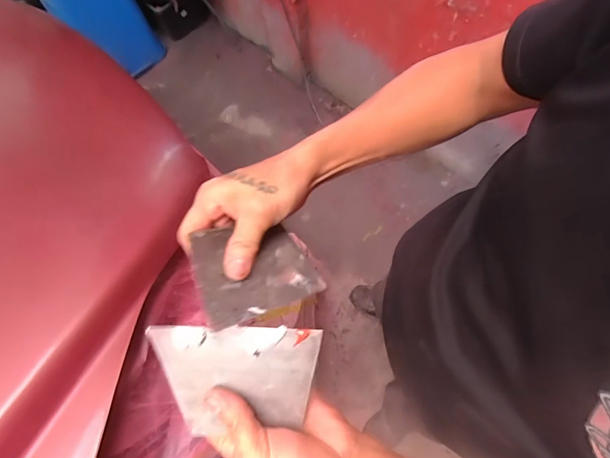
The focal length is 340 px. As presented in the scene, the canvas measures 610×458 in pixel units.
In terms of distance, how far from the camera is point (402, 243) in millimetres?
471

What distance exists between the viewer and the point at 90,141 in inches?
21.77

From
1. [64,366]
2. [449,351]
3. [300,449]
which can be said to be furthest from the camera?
[64,366]

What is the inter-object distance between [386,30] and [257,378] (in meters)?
1.449

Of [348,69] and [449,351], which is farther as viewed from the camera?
[348,69]

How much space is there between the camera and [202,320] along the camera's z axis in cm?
60.1

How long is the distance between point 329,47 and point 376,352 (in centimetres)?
126.1

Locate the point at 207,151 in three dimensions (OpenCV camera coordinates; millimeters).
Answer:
(-493, -394, 1736)

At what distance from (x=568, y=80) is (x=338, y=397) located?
1.199 meters

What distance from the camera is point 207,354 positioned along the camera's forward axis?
0.879ft

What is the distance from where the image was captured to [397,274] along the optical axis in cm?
46.3

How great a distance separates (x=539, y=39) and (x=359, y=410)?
1225 millimetres

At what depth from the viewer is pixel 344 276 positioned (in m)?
1.476

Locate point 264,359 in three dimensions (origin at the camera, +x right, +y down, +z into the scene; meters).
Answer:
(-0.031, 0.100, 0.263)

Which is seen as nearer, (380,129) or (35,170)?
(380,129)

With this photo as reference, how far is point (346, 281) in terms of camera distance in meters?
1.470

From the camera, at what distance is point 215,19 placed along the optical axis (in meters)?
1.942

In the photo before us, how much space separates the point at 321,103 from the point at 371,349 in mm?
1240

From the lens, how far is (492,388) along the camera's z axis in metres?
0.260

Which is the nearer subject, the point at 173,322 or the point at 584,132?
the point at 584,132

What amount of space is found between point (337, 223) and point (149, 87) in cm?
134.1

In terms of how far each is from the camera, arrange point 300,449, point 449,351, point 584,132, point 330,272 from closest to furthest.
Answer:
point 584,132
point 300,449
point 449,351
point 330,272

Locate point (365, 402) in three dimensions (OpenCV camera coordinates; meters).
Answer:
(0.213, 0.613, 1.214)
